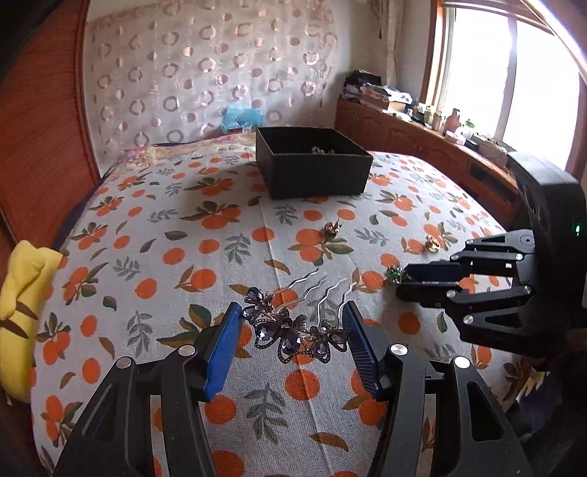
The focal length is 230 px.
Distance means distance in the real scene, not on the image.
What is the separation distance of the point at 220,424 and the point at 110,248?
20.1 cm

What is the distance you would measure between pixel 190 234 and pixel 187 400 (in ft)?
0.60

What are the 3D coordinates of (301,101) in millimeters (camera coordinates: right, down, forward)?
(82, -1414, 1814)

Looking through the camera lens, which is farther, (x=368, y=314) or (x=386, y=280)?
(x=386, y=280)

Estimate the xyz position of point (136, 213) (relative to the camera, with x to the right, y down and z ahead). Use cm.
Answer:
(-19.1, -4.4, 22.5)

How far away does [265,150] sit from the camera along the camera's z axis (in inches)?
9.97

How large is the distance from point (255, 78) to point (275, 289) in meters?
2.12

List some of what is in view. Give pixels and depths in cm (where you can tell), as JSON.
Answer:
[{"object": "black box", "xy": [311, 161], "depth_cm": 23.4}, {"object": "orange-print cloth", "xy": [183, 239], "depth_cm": 20.2}, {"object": "cluttered window ledge", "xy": [421, 117]}, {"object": "yellow cloth", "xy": [22, 294]}, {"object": "purple-jewelled hair comb", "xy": [293, 332]}]

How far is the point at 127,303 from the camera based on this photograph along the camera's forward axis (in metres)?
0.14

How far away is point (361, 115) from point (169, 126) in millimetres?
1721

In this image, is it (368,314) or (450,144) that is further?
(450,144)

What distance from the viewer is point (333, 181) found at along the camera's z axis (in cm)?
26.1

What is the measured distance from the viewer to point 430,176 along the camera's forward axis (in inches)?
15.35

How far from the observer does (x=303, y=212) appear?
246mm

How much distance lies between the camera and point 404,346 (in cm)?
7.4

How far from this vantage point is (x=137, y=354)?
0.384 feet

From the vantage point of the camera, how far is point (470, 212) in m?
0.31

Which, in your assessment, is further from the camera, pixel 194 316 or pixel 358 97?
pixel 358 97
